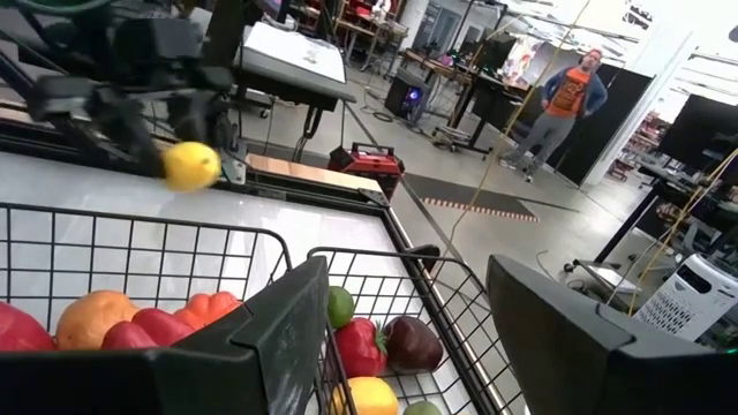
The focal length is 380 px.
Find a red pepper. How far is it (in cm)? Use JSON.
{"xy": [155, 330], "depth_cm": 29.4}
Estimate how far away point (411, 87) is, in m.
5.40
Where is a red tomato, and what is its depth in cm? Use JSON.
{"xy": [360, 339], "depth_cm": 41.3}
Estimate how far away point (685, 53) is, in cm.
470.3
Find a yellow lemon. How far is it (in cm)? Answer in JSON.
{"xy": [190, 157], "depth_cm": 37.4}
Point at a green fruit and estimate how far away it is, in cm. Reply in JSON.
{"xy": [339, 295], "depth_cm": 43.7}
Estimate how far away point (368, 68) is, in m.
6.17
